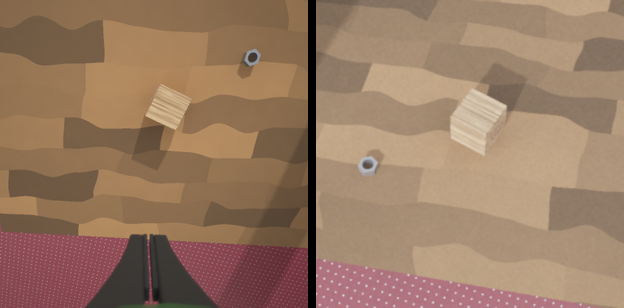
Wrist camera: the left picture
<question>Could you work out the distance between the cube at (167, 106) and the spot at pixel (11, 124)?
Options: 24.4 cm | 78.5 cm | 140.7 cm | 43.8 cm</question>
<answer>24.4 cm</answer>
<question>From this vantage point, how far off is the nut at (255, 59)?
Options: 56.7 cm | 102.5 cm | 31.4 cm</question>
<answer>31.4 cm</answer>
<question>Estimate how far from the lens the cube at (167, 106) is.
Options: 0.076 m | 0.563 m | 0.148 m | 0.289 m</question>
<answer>0.289 m</answer>
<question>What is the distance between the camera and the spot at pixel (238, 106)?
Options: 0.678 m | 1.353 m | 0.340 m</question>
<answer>0.340 m</answer>
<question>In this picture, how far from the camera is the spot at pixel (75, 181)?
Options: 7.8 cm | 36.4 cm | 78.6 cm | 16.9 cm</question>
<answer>36.4 cm</answer>
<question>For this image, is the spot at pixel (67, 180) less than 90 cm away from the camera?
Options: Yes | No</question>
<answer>Yes</answer>
